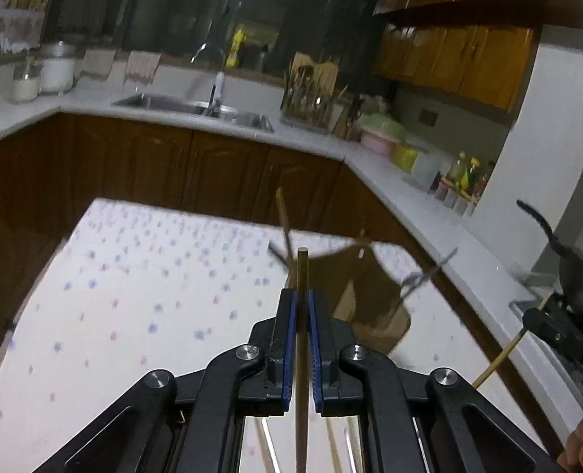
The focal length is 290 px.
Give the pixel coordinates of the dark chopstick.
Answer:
[301, 366]

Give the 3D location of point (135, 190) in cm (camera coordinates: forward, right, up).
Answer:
(124.4, -74.9, 21.0)

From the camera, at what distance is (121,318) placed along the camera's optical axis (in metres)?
0.339

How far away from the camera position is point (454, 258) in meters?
0.684

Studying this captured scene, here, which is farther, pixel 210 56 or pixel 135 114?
pixel 210 56

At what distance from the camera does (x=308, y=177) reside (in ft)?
4.526

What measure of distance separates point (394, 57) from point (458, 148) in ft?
2.213

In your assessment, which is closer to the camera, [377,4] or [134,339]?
[134,339]

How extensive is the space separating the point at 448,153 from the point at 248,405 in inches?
63.59

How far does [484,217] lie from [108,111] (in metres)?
1.580

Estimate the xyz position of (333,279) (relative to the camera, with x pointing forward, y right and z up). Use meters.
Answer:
(0.345, 0.050, -0.051)

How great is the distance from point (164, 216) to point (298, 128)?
1.207m

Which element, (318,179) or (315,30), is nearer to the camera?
(318,179)

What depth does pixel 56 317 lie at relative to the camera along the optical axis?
0.943 feet

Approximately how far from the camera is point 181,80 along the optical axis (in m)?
1.466

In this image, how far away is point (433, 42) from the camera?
1.089 meters

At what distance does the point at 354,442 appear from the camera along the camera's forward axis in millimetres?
281

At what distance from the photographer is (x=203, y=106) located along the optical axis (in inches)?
58.71

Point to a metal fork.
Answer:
(427, 276)
